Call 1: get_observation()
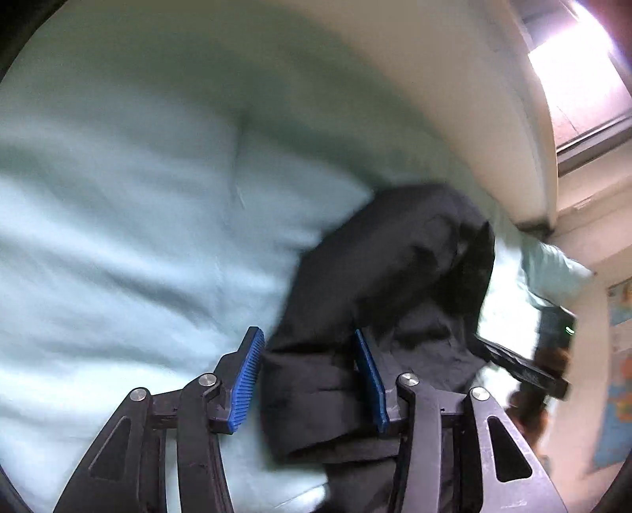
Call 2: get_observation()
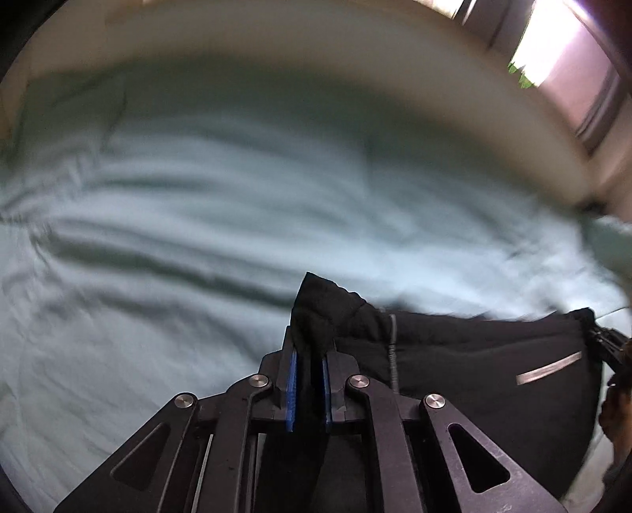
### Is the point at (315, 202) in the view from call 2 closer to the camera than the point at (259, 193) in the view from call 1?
nope

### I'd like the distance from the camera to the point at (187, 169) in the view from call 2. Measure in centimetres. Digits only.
21.2

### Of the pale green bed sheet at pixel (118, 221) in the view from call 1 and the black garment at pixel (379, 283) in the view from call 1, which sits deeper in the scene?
black garment

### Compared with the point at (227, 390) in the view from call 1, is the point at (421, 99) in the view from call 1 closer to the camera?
nope

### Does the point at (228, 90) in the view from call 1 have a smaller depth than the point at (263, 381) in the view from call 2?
nope

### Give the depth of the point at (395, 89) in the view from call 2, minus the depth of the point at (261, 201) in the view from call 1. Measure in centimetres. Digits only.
20.4

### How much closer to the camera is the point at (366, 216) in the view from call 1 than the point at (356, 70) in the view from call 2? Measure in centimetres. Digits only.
15.8

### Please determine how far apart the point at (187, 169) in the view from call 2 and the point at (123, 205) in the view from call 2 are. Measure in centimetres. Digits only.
7.6

